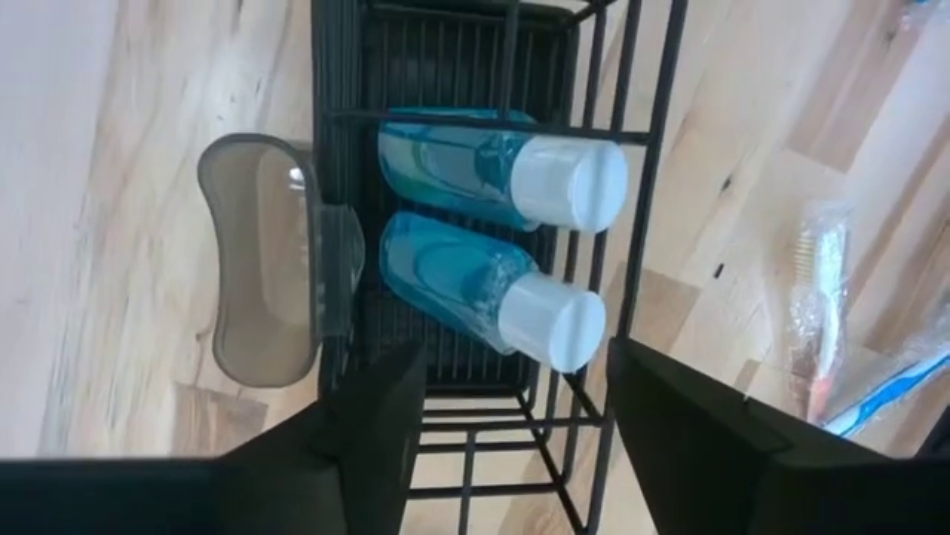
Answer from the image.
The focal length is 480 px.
* **distance from fingertips to the white cap at (x=552, y=314):** 1.8 centimetres
